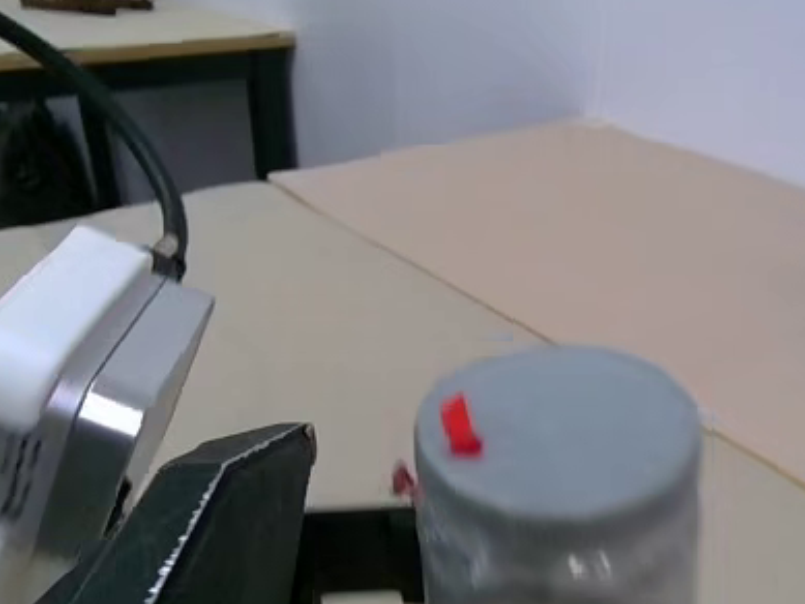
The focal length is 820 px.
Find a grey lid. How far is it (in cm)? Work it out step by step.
Position in the image: (588, 435)
Edges: (416, 437), (700, 437)
Apparent span = 700 − 416 = 284 px
Physical span ≈ 5.2 cm
Distance from the camera = focal length × physical span / apparent span = 820 × 5.2 / 284 = 15.0 cm
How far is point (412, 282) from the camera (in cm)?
52.7
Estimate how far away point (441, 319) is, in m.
0.484
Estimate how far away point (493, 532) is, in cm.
13.5
